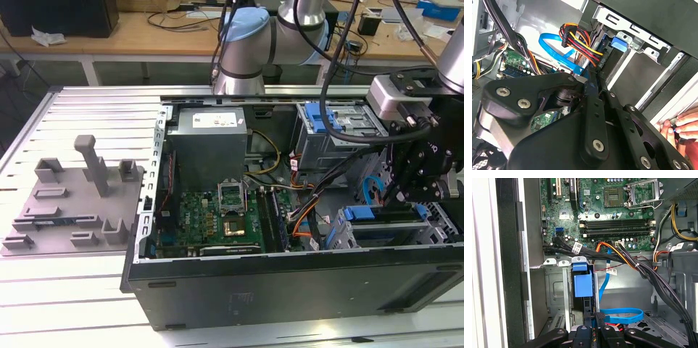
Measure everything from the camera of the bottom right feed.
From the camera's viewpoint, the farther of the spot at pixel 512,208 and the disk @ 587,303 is the disk @ 587,303.
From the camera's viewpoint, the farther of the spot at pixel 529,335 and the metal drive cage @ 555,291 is the metal drive cage @ 555,291.
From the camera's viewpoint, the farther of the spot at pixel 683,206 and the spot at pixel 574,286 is the spot at pixel 683,206.
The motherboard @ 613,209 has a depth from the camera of 31 cm.
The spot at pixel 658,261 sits 29 cm from the camera.
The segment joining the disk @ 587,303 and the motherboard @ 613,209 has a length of 22 cm.
